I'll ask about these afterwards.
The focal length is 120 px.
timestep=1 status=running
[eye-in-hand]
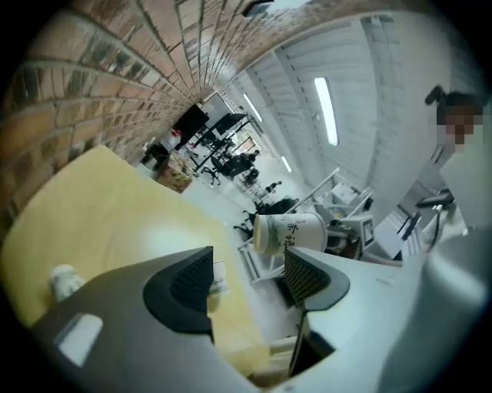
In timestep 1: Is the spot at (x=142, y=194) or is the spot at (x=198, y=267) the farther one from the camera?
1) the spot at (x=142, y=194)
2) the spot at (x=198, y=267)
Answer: 1)
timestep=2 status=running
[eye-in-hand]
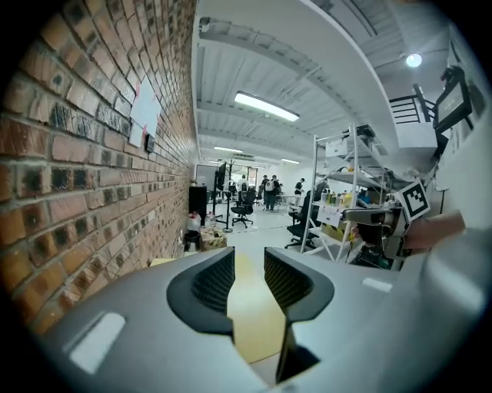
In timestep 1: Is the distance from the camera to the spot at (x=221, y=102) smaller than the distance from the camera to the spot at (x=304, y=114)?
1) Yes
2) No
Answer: 2)
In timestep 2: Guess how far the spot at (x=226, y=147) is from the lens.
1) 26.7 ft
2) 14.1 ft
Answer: 2)
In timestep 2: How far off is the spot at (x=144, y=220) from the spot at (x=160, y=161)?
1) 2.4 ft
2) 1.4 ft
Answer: 2)
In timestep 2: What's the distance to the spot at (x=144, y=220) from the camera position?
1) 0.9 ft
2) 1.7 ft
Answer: 2)
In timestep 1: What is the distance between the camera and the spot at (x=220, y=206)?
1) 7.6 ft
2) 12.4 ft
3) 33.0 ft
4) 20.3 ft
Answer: 1)
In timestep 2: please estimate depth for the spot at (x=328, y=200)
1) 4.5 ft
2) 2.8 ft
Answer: 1)
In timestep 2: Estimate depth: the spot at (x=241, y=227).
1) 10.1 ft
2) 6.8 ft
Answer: 1)
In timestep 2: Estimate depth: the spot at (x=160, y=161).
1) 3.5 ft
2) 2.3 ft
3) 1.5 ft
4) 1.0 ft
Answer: 2)
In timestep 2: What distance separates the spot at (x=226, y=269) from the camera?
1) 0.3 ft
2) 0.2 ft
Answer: 1)
